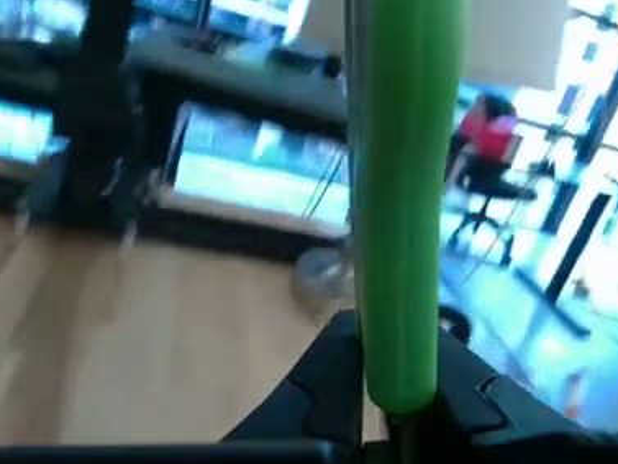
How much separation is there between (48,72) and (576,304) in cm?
315.6

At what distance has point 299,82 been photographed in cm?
107.5

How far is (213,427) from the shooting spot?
38.1 cm

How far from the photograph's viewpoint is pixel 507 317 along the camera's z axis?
2732 millimetres

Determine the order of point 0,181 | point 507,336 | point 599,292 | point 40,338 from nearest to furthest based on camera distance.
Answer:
point 40,338
point 0,181
point 507,336
point 599,292

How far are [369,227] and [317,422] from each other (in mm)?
24

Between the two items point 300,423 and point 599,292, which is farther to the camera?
point 599,292

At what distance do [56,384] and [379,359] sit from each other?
36.7 centimetres

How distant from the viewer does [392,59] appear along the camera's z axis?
56 mm

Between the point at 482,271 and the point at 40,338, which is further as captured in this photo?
the point at 482,271

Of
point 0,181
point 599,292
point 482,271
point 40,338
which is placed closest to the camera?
point 40,338

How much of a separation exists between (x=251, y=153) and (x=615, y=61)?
2.75 meters

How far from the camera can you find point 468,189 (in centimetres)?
351.5

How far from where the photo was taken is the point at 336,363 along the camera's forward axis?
0.08 metres

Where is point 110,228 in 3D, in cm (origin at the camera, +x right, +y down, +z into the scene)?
(-21.4, -0.3, 58.5)

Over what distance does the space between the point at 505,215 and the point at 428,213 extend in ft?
12.96

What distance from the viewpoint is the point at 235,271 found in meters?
0.60

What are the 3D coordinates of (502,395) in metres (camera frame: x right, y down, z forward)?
(0.026, 0.022, 0.069)

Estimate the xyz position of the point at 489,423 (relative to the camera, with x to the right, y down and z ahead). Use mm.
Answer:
(21, 23, 62)

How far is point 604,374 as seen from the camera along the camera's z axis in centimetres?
246.4

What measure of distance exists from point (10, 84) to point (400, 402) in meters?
0.92

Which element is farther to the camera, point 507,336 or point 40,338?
point 507,336

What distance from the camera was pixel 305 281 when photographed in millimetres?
569
